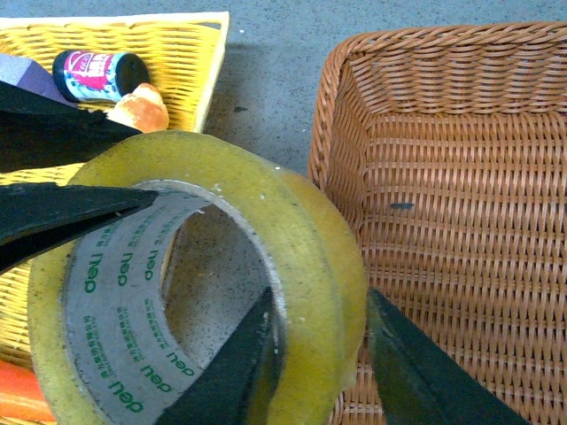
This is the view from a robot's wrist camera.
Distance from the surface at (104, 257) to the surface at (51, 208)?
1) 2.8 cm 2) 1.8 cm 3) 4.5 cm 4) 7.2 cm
3) 4.5 cm

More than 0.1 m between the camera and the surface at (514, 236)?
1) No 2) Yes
2) Yes

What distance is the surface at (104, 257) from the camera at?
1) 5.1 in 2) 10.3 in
1) 5.1 in

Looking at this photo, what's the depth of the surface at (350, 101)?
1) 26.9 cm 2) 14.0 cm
1) 26.9 cm

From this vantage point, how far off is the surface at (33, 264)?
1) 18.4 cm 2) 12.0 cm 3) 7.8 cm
2) 12.0 cm

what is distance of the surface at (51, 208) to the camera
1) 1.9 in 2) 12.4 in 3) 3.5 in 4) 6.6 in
3) 3.5 in

